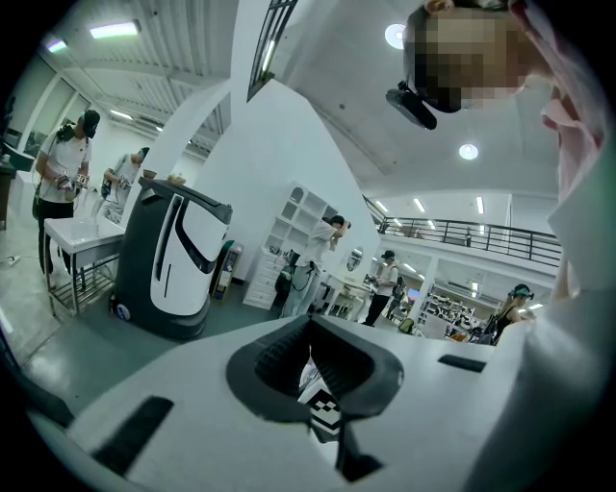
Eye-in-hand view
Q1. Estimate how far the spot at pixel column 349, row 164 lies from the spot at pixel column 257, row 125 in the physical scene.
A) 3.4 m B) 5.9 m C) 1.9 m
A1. B

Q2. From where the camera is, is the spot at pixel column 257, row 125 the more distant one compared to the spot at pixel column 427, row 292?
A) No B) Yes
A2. A

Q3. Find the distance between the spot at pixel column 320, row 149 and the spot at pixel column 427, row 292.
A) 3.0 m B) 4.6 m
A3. B

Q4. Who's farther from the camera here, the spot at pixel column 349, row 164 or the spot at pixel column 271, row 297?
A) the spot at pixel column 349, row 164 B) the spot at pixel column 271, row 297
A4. A

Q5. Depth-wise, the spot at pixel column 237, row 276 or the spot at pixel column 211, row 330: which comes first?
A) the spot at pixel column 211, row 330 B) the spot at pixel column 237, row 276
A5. A

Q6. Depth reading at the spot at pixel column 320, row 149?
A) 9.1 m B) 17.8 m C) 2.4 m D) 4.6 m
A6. C

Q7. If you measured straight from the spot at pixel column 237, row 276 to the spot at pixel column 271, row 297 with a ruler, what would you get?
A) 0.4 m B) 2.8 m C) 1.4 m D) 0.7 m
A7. D

